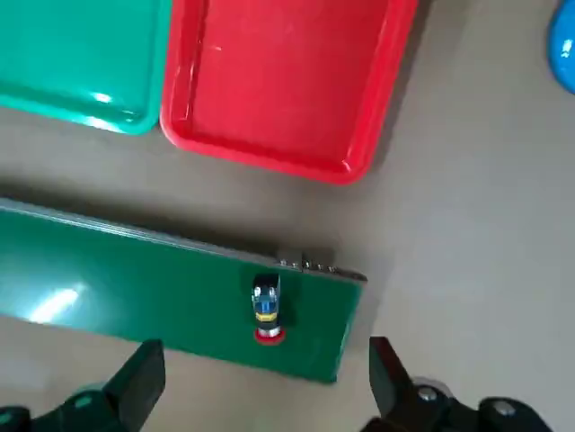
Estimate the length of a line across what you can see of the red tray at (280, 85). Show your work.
Real span: about 26.6 cm
Edges: (166, 68), (391, 93)
Span in pixels = sqrt((391 - 166)^2 + (93 - 68)^2) = 226 px
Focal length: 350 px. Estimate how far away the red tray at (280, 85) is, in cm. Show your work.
Depth = focal length * real span / span in pixels = 350 * 26.6 / 226 = 41.2 cm
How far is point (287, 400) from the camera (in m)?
0.562
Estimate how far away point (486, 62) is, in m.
0.418
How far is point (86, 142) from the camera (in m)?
0.466
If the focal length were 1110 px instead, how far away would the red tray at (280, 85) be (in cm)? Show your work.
Depth = focal length * real span / span in pixels = 1110 * 26.6 / 226 = 130.6 cm
